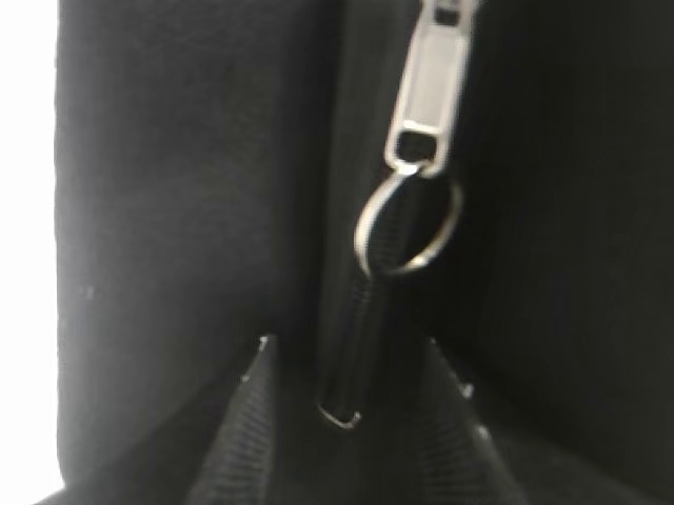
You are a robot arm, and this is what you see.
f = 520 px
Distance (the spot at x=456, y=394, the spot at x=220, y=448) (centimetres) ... 4
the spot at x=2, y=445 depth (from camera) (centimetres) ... 12
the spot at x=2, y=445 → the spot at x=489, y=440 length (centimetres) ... 11
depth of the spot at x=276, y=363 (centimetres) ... 10
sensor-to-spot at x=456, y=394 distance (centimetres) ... 9
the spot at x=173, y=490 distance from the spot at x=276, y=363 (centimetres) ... 4
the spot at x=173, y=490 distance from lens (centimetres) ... 6
